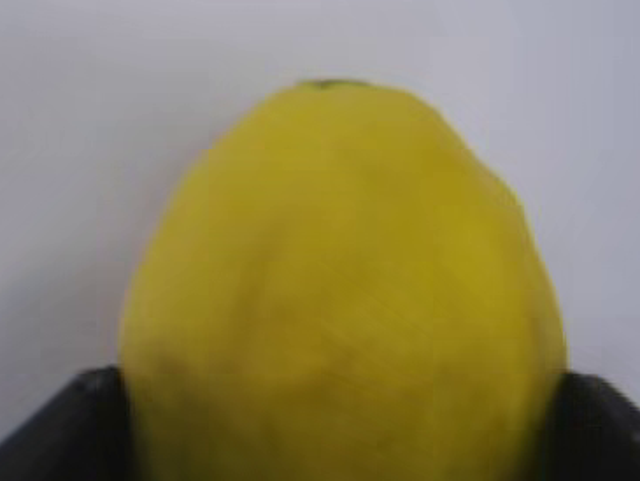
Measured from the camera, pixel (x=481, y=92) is 188 mm away.
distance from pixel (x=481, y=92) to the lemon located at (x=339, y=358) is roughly 106 mm
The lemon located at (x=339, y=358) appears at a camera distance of 97 mm.
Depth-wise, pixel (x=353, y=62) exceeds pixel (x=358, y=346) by 81 mm.
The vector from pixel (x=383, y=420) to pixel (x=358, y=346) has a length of 9 mm.
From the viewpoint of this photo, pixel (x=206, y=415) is 103 mm away.
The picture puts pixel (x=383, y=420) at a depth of 98 mm.
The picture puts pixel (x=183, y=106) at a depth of 169 mm.
